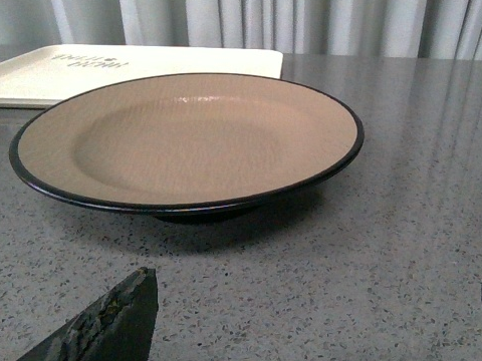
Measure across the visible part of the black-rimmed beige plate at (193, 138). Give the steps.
True size ≈ 20.0 cm
Edges: (10, 146), (360, 146)
Size in the image = 360 − 10 = 350 px
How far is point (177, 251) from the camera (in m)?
0.23
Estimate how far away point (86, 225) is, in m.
0.25
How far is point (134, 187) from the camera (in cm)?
25.1
